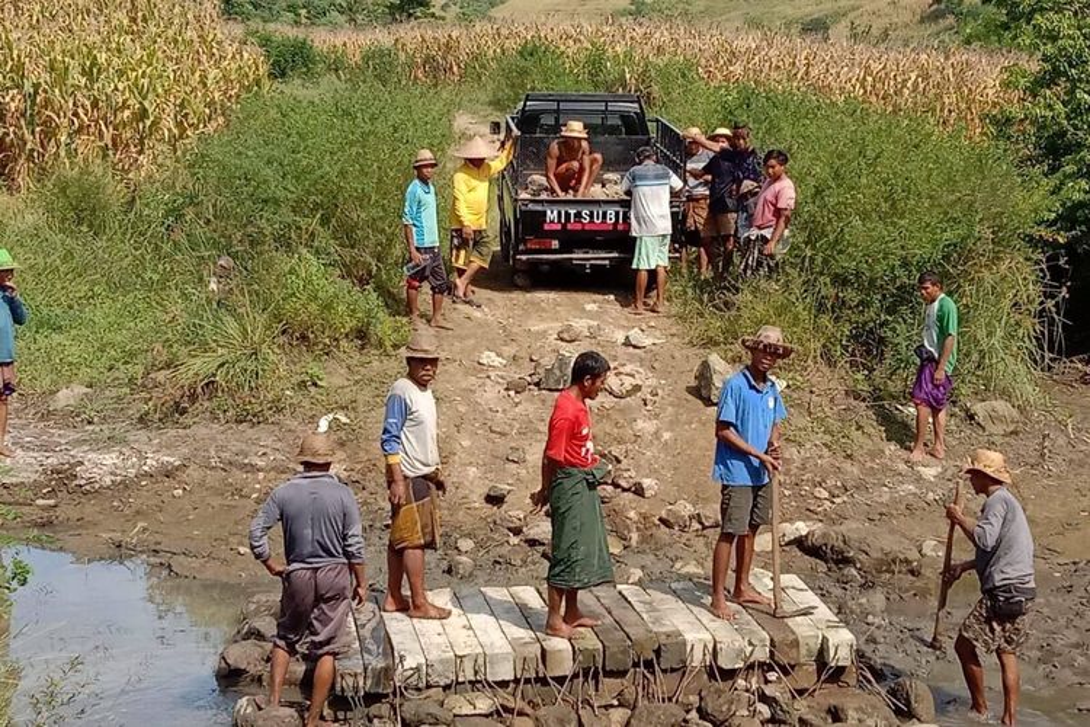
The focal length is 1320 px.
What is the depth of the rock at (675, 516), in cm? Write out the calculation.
Edges: (659, 515), (695, 515)
Physical size ≈ 26.6 cm
Size in pixels = 695 - 659 = 36 px
Depth = focal length × physical size / size in pixels = 1320 × 26.6 / 36 = 975.3 cm
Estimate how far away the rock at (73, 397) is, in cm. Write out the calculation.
Edges: (49, 407), (92, 389)
Physical size ≈ 40.6 cm
Size in pixels = √((92 - 49)² + (407 - 389)²) = 47 px
Depth = focal length × physical size / size in pixels = 1320 × 40.6 / 47 = 1140.3 cm
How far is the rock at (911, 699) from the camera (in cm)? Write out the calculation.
Edges: (891, 682), (935, 719)
Physical size ≈ 31.6 cm
Size in pixels = √((935 - 891)² + (719 - 682)²) = 57 px
Depth = focal length × physical size / size in pixels = 1320 × 31.6 / 57 = 731.8 cm
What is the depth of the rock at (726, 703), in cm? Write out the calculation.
Edges: (698, 705), (749, 705)
Physical size ≈ 27.0 cm
Size in pixels = 749 - 698 = 51 px
Depth = focal length × physical size / size in pixels = 1320 × 27.0 / 51 = 698.8 cm
